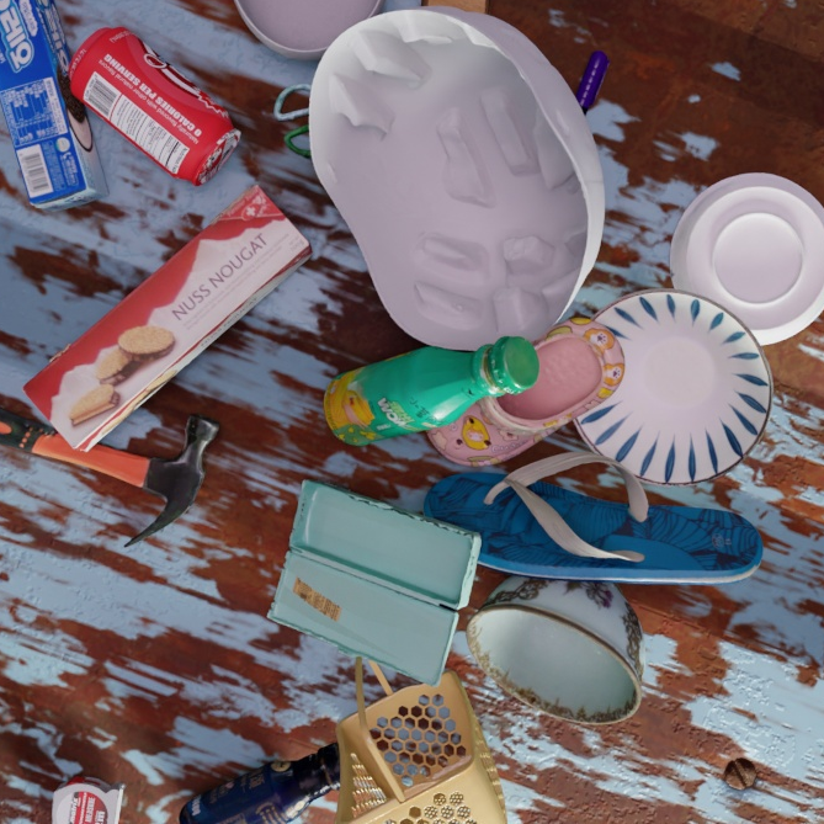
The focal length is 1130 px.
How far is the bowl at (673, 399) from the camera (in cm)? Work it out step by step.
Opposite edges: (575, 419), (768, 419)
True span across the line of sight ≈ 17.0 cm
Apparent span = 768 − 575 = 193 px
Distance = focal length × true span / apparent span = 1130 × 17.0 / 193 = 99.5 cm
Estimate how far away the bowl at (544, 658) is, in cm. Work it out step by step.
Opposite edges: (467, 645), (642, 645)
True span across the line of sight ≈ 15.5 cm
Apparent span = 642 − 467 = 175 px
Distance = focal length × true span / apparent span = 1130 × 15.5 / 175 = 100.1 cm
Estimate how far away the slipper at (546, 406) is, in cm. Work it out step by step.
Opposite edges: (455, 463), (612, 333)
True span across the line of sight ≈ 17.6 cm
Apparent span = √((612 − 455)² + (463 − 333)²) = 204 px
Distance = focal length × true span / apparent span = 1130 × 17.6 / 204 = 97.5 cm
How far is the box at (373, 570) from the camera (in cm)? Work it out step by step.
Opposite edges: (289, 538), (470, 596)
True span across the line of sight ≈ 16.6 cm
Apparent span = √((470 − 289)² + (596 − 538)²) = 190 px
Distance = focal length × true span / apparent span = 1130 × 16.6 / 190 = 98.7 cm
